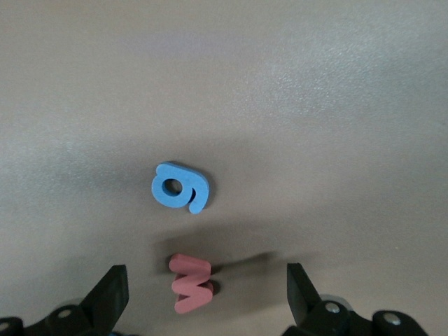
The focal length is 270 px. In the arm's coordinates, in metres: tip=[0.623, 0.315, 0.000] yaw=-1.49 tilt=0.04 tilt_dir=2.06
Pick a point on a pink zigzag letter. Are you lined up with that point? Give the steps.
Pink zigzag letter: pixel (190, 281)
Going straight down, the gripper lands at: (207, 267)
Error right in the picture ~ -0.011 m
Error up in the picture ~ -0.007 m
Picture right, in the arm's axes = (cos(yaw), sin(yaw)) = (cos(-1.49), sin(-1.49)) = (0.081, -0.997)
Picture up, in the arm's axes = (-sin(yaw), cos(yaw)) = (0.997, 0.081)
Move = error right * picture right + error up * picture up = -0.011 * (0.081, -0.997) + (-0.007) * (0.997, 0.081) = (-0.008, 0.010) m
Goal = tip + move = (0.623, 0.315) + (-0.008, 0.010) = (0.615, 0.325) m
Length of the move = sqrt((-0.008)**2 + 0.010**2) = 0.013 m
Lined up (within 0.02 m)? 0.013 < 0.02, so yes
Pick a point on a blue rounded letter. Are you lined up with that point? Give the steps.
Blue rounded letter: pixel (180, 187)
Going straight down, the gripper lands at: (207, 267)
Error right in the picture ~ -0.016 m
Error up in the picture ~ 0.048 m
Picture right, in the arm's axes = (cos(yaw), sin(yaw)) = (cos(-1.49), sin(-1.49)) = (0.081, -0.997)
Picture up, in the arm's axes = (-sin(yaw), cos(yaw)) = (0.997, 0.081)
Move = error right * picture right + error up * picture up = -0.016 * (0.081, -0.997) + 0.048 * (0.997, 0.081) = (0.047, 0.020) m
Goal = tip + move = (0.623, 0.315) + (0.047, 0.020) = (0.670, 0.335) m
Length of the move = sqrt(0.047**2 + 0.020**2) = 0.051 m
Lined up (within 0.02 m)? 0.051 >= 0.02, so no
